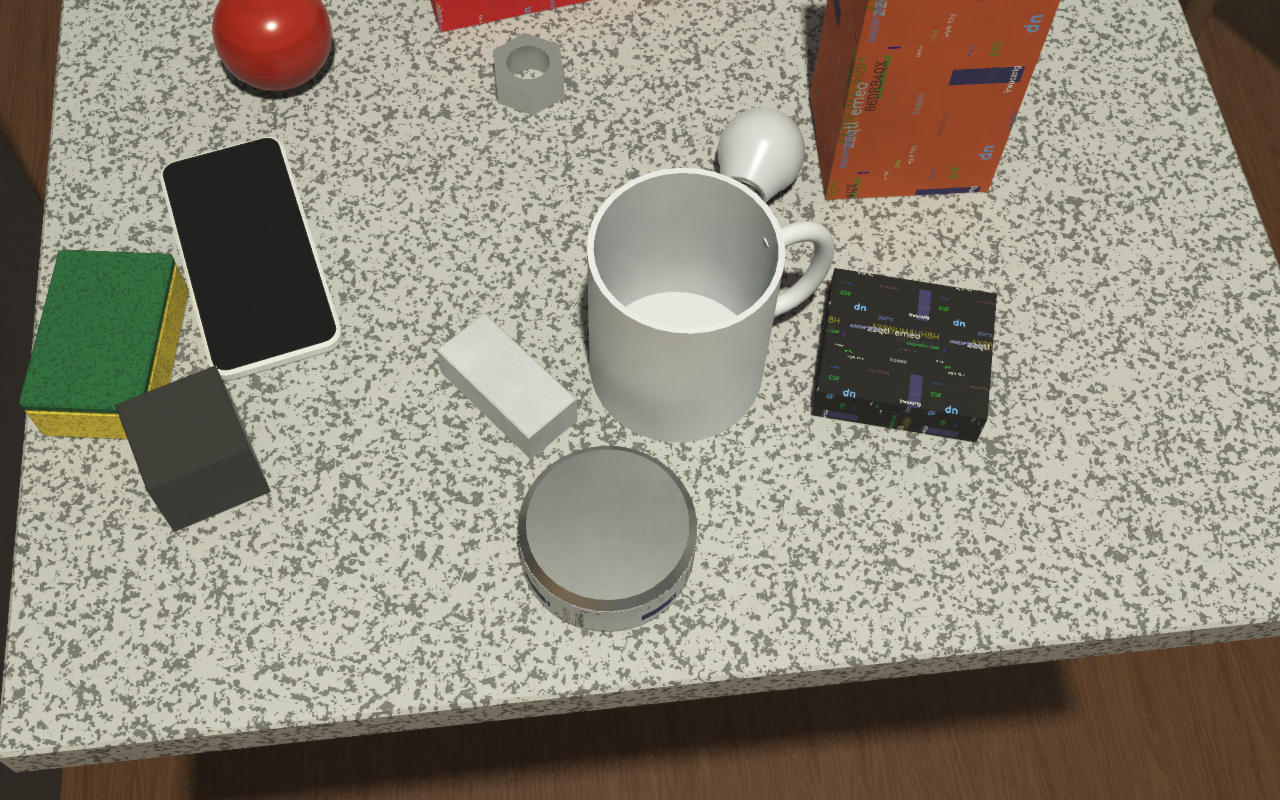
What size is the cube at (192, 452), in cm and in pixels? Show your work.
True size ≈ 6.8 cm
Opposite edges: (164, 385), (218, 513)
Size in pixels = sqrt((218 - 164)^2 + (513 - 385)^2) = 139 px
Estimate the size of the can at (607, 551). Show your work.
True size ≈ 8.8 cm
Opposite edges: (607, 446), (607, 630)
Size in pixels = 630 - 446 = 184 px
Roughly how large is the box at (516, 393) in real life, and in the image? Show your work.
True size ≈ 7.4 cm
Opposite edges: (456, 335), (559, 434)
Size in pixels = sqrt((559 - 456)^2 + (434 - 335)^2) = 143 px
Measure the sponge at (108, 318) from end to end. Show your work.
True size ≈ 9.7 cm
Opposite edges: (84, 436), (123, 252)
Size in pixels = sqrt((123 - 84)^2 + (436 - 252)^2) = 188 px
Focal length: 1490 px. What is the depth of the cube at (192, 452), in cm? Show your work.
Distance = focal length * true size / size in pixels = 1490 * 6.8 / 139 = 72.9 cm
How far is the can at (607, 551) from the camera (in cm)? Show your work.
Distance = focal length * true size / size in pixels = 1490 * 8.8 / 184 = 71.3 cm
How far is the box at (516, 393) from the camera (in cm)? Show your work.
Distance = focal length * true size / size in pixels = 1490 * 7.4 / 143 = 77.1 cm
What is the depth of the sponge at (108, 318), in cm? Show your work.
Distance = focal length * true size / size in pixels = 1490 * 9.7 / 188 = 76.9 cm
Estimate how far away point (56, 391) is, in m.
0.727
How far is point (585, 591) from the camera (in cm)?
68.3
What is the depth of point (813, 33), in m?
0.889
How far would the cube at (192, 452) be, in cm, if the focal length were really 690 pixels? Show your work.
Distance = focal length * true size / size in pixels = 690 * 6.8 / 139 = 33.8 cm
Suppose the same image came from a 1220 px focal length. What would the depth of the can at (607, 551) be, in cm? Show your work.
Distance = focal length * true size / size in pixels = 1220 * 8.8 / 184 = 58.3 cm
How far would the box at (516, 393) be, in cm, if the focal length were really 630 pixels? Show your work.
Distance = focal length * true size / size in pixels = 630 * 7.4 / 143 = 32.6 cm
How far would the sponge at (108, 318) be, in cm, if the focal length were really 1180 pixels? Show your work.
Distance = focal length * true size / size in pixels = 1180 * 9.7 / 188 = 60.9 cm
